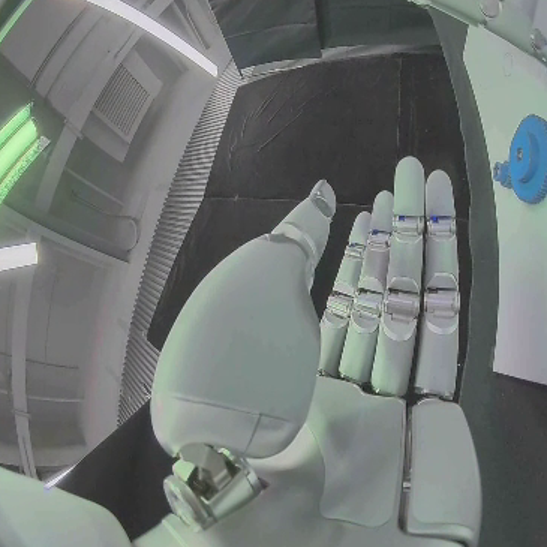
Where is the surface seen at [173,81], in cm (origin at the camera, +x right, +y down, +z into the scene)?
(-122.6, -173.8, 182.3)

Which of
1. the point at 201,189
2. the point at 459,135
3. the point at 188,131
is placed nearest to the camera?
the point at 459,135

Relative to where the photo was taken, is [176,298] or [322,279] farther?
[176,298]

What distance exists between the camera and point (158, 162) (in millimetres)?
1646

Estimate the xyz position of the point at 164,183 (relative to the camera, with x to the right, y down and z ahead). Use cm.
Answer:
(-94.8, -59.5, 155.6)

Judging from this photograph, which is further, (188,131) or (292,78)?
(188,131)

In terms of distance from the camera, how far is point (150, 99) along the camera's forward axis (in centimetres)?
169.9

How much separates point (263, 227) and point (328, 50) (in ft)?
3.332

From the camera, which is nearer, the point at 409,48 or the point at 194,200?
the point at 409,48

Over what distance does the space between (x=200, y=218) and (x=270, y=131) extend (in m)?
0.567

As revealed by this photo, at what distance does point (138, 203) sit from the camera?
5.268ft

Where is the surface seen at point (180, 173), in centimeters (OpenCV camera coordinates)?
(-75.5, -62.5, 147.2)

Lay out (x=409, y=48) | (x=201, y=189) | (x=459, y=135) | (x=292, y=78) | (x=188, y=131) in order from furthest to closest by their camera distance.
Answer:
1. (x=188, y=131)
2. (x=201, y=189)
3. (x=292, y=78)
4. (x=409, y=48)
5. (x=459, y=135)

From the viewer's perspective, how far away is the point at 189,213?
126.8 centimetres

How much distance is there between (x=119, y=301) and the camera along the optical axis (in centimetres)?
147.7

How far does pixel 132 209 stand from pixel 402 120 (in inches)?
81.29

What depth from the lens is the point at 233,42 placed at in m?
1.011

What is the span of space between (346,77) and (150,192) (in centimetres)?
170.2

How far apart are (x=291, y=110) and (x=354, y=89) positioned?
1.138 feet

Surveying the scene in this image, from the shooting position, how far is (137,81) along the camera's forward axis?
4.974 ft

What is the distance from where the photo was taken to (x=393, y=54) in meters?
0.714

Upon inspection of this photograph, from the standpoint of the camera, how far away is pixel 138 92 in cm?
156.9

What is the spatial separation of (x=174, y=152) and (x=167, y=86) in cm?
90.7
